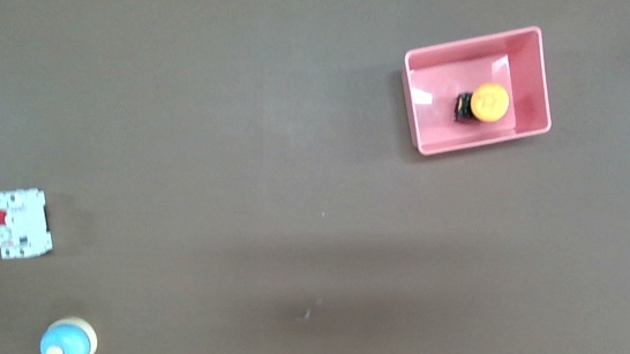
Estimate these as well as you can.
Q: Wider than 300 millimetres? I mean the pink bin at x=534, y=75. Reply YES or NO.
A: NO
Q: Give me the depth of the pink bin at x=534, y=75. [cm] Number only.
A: 48.3
